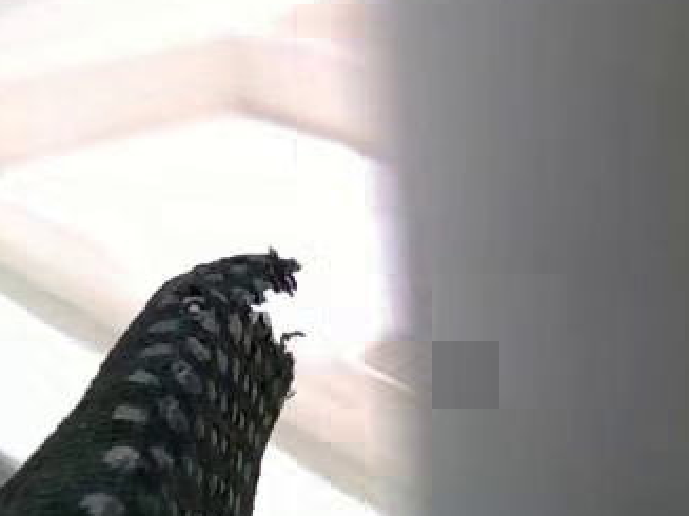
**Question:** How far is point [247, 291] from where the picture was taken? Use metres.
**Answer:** It's about 0.092 metres away.

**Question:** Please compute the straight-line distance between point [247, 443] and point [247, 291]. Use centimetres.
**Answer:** They're about 1.7 centimetres apart.

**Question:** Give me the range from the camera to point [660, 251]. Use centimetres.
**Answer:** Estimated at 5.2 centimetres.

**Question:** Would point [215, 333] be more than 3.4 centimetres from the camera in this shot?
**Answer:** Yes.

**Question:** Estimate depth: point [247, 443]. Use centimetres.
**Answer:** The depth is 8.1 centimetres.

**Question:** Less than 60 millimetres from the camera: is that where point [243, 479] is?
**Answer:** No.

